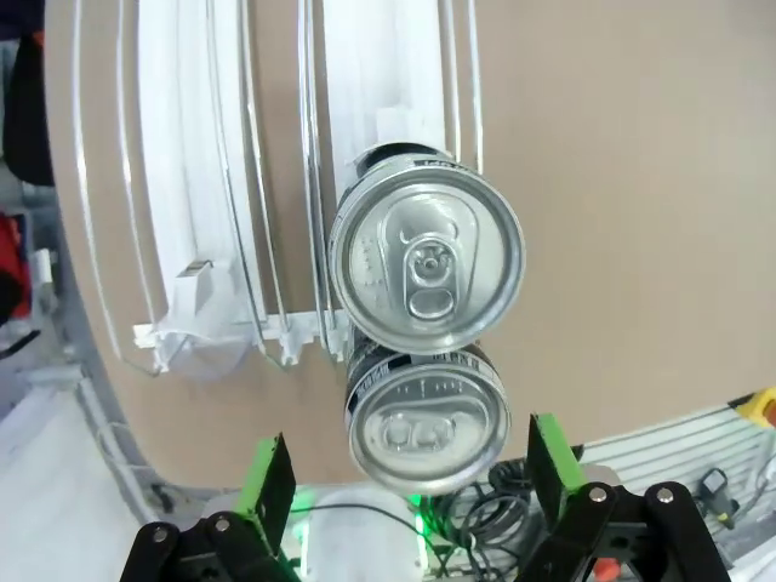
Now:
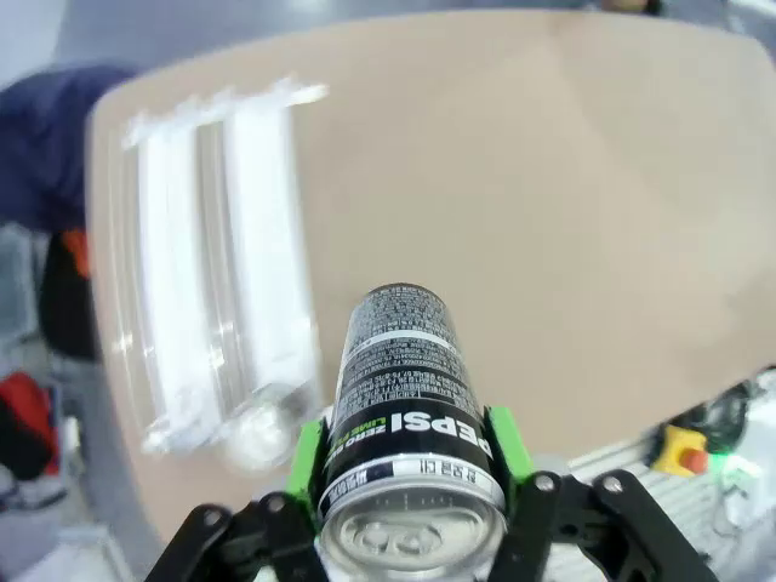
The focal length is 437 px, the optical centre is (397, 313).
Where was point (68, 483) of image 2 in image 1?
[40, 323]
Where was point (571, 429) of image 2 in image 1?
[721, 375]
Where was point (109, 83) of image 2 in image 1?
out of view
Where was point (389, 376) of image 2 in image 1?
moved
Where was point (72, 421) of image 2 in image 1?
[44, 254]
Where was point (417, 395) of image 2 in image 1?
moved
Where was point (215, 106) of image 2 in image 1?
out of view
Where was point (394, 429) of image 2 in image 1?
moved
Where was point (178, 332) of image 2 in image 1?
[185, 155]
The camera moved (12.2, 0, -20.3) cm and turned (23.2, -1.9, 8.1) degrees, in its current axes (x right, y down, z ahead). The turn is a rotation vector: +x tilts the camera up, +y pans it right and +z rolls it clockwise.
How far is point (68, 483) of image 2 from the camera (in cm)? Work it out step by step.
In image 1: (40, 323)
Lens distortion: too large to triangulate
Estimated depth: about 115.5 cm
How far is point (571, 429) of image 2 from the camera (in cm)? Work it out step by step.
In image 1: (721, 375)
Lens distortion: too large to triangulate
Estimated depth: about 48.5 cm
